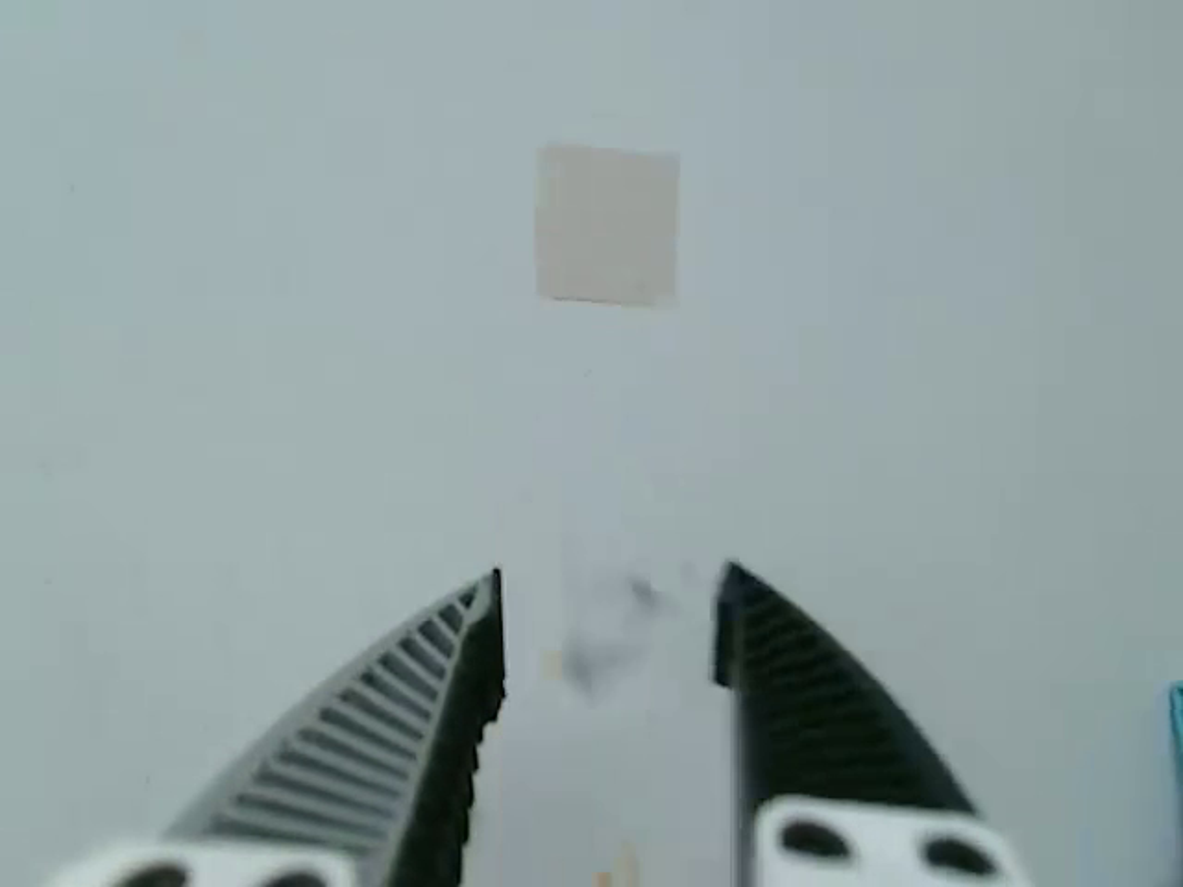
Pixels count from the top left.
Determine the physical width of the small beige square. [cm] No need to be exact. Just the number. 5
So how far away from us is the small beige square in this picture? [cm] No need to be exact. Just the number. 30
